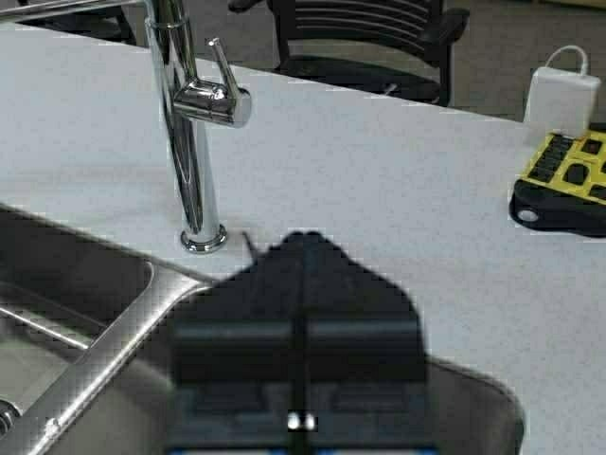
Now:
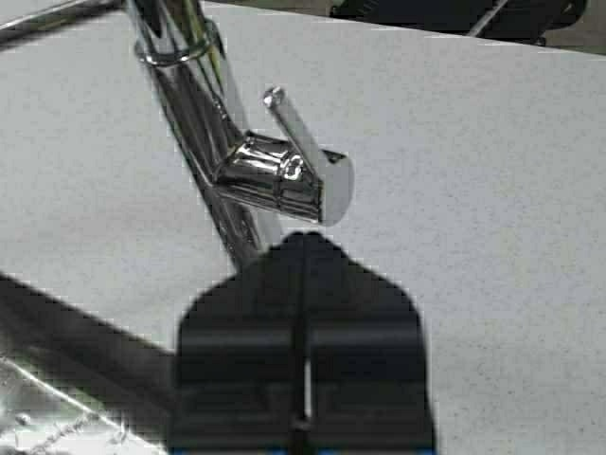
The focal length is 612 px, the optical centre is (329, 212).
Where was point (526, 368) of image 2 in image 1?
[354, 258]
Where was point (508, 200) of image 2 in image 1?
[359, 176]
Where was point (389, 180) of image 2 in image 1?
[282, 161]
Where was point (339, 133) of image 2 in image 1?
[251, 134]
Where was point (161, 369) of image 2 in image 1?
[111, 265]
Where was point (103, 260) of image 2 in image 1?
[74, 196]
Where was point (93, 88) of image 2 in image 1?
[68, 95]
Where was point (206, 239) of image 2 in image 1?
[151, 188]
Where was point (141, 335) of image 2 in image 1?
[104, 236]
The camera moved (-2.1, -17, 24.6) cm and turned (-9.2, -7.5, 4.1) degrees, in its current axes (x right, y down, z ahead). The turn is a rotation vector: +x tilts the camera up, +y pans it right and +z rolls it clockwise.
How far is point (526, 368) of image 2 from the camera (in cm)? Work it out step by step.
Same point in image 1: (354, 258)
Lens distortion: small
Without the rotation = (354, 258) rotated by (9.2, 7.5, -4.1) degrees = (435, 155)
Disparity in y = 155 - 368 = -213 px
Pixels from centre = 155 - 212 = -57 px
Depth = (focal length * move down - pixels from centre * move ahead) / disparity = (612 * (-17) - (-57) * 24.6) / (-213) = (-10404 - (-1402.2)) / (-213) = -9001.8 / (-213) = 42.3 cm
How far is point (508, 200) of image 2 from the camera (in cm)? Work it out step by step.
Same point in image 1: (359, 176)
Lens distortion: small
Without the rotation = (359, 176) rotated by (9.2, 7.5, -4.1) degrees = (436, 69)
Disparity in y = 69 - 200 = -131 px
Pixels from centre = 69 - 212 = -143 px
Depth = (focal length * move down - pixels from centre * move ahead) / disparity = (612 * (-17) - (-143) * 24.6) / (-131) = (-10404 - (-3517.8)) / (-131) = -6886.2 / (-131) = 52.6 cm
